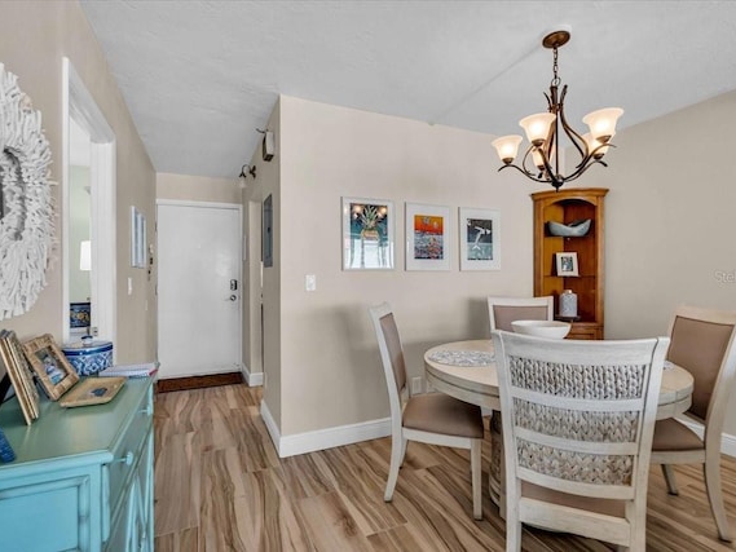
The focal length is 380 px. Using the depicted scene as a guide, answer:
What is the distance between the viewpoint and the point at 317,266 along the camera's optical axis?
2.54 m

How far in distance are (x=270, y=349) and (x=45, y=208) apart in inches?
70.1

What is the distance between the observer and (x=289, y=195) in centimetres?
246

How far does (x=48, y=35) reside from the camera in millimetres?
1260

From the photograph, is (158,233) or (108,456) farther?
(158,233)

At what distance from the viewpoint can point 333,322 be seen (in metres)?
2.58

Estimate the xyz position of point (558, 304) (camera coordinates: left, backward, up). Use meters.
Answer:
(-1.68, -3.35, -0.25)

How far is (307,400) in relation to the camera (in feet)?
8.21

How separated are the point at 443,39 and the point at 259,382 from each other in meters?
3.41

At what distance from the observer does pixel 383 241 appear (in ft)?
9.02

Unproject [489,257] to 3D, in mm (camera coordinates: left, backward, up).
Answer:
(-1029, -3197, 153)

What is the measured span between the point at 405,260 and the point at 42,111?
2.14 meters

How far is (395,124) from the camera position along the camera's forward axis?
110 inches

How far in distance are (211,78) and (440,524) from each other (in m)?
2.66

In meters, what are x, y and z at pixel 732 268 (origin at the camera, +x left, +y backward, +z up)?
(-2.37, -2.46, 0.05)

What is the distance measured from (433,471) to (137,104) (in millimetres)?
3015

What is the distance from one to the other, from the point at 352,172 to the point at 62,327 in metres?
1.87

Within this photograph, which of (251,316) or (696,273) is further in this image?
(251,316)

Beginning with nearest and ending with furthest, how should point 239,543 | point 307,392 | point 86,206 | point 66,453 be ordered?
point 66,453, point 239,543, point 307,392, point 86,206

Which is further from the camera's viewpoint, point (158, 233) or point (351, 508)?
point (158, 233)

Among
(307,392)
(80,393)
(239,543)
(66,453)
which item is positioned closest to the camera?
(66,453)

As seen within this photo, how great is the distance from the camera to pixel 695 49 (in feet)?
6.53

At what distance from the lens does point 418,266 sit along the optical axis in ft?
9.43
